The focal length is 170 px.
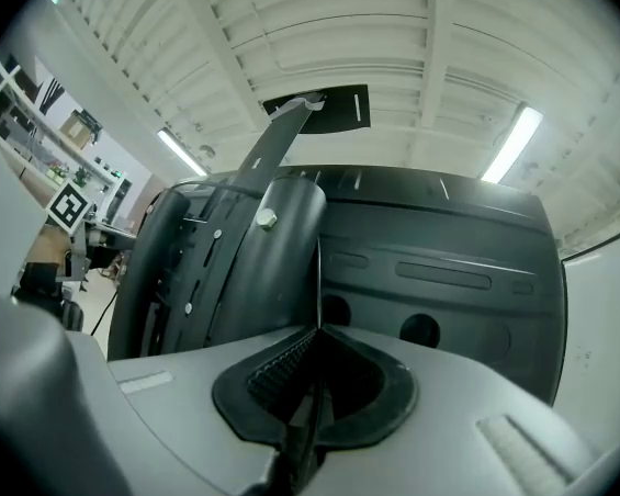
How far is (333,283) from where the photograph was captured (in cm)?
13.4

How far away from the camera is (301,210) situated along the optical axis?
10.9 centimetres

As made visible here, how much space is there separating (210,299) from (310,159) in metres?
2.057

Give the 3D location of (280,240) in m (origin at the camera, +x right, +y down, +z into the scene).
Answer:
(-0.018, -0.004, 0.100)

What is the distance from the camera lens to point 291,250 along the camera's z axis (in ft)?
0.331

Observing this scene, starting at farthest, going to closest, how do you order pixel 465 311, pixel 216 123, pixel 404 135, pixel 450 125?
pixel 216 123
pixel 404 135
pixel 450 125
pixel 465 311

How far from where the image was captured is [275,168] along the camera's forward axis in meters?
0.198

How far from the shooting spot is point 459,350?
0.273 ft

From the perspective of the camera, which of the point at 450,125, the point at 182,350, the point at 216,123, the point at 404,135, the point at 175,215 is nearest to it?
the point at 182,350

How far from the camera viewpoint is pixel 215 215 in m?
0.197

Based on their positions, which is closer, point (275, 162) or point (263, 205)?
point (263, 205)

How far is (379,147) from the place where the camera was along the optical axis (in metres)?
1.428

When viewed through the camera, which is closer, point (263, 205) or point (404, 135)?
point (263, 205)

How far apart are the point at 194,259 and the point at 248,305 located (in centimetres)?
12.6

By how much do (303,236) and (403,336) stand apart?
0.108 metres

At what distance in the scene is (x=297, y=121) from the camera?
0.234 metres

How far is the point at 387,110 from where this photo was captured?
1.044 m

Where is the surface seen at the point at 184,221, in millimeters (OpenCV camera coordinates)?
(-198, -41, 227)

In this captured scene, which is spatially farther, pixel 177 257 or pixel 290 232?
pixel 177 257

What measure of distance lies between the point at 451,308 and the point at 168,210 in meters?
0.330

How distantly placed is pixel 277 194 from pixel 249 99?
176.0 centimetres

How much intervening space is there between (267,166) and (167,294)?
0.217m

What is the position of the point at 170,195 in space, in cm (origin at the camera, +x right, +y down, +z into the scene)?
(-19.9, -7.3, 19.1)
